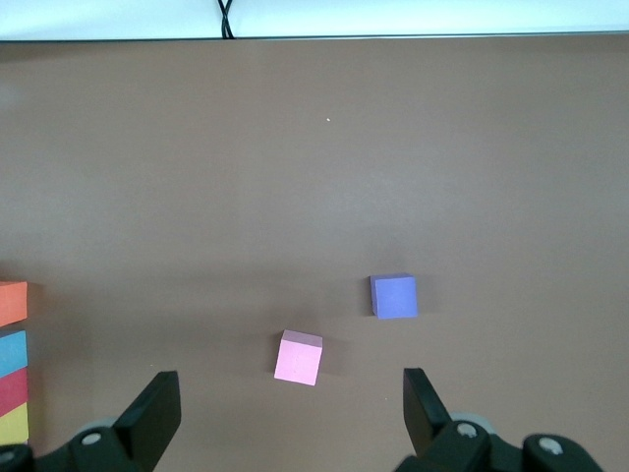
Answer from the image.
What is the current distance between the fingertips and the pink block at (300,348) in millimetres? Approximately 423 millimetres.
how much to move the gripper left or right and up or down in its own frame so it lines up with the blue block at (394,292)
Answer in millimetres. Aligning the claw with the blue block at (394,292) in the gripper's frame takes 130 millimetres right and 68 millimetres down.
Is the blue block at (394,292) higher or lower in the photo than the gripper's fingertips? The blue block at (394,292) is higher in the photo.
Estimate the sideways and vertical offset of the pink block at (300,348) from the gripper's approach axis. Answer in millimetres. The gripper should go 11 millimetres left and 154 millimetres down.
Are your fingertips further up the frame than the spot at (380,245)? No.
